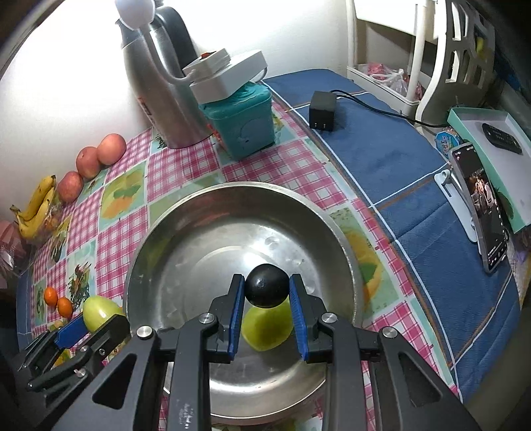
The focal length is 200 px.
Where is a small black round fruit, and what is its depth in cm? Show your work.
Pixel: (266, 283)
Edge pixels: (256, 306), (278, 267)
Size in the image = √((278 - 256)² + (306 - 267)²) = 45 px
Real size ≈ 2.8 cm
Distance from the camera = focal length × real size / size in the image = 200 × 2.8 / 45 = 12.4 cm
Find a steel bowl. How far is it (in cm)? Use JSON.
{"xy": [222, 231], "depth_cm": 22.6}
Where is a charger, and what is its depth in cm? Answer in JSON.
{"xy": [323, 102], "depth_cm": 25.3}
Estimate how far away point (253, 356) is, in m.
0.164
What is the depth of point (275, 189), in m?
0.199
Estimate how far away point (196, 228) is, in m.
0.226
